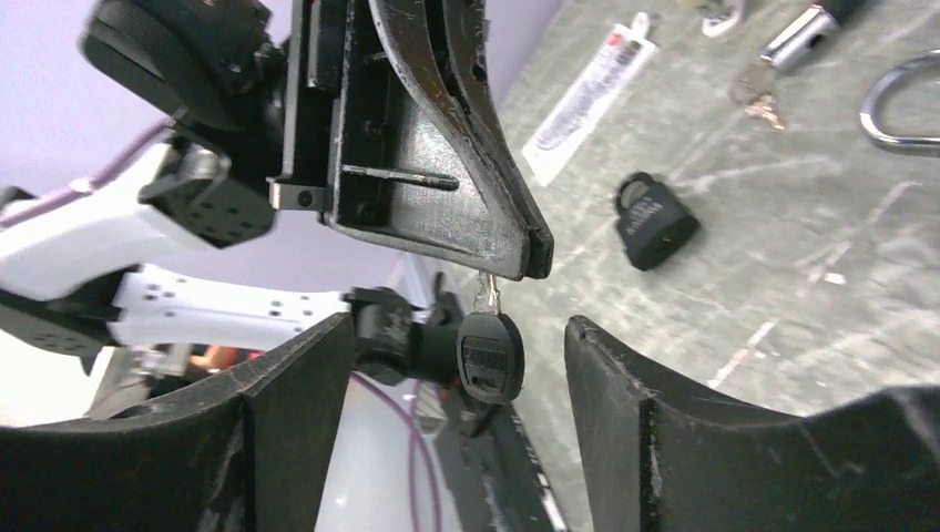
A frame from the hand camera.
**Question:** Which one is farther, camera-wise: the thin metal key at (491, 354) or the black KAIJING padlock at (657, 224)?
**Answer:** black KAIJING padlock

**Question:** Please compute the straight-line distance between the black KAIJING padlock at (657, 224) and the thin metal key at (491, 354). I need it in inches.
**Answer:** 10.0

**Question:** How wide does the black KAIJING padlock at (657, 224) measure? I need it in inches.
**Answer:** 2.0

